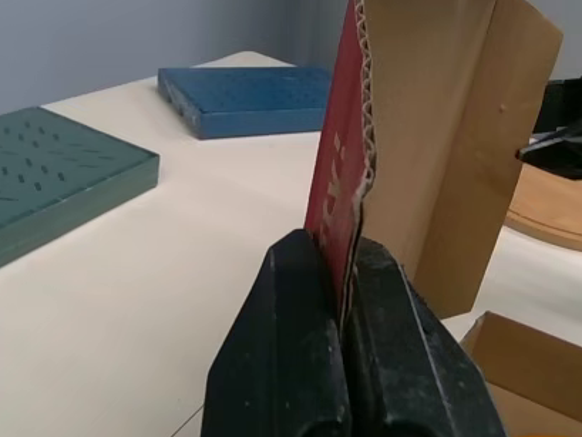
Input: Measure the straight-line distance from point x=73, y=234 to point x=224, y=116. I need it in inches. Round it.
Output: I get 9in.
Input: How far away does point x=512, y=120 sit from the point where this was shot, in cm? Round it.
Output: Around 27cm.
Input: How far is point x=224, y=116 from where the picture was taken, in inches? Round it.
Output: 22in.
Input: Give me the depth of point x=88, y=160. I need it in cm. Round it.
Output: Depth: 44cm.
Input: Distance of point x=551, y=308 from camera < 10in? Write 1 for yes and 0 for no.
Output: 0
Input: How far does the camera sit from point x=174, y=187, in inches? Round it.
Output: I'd say 19in.
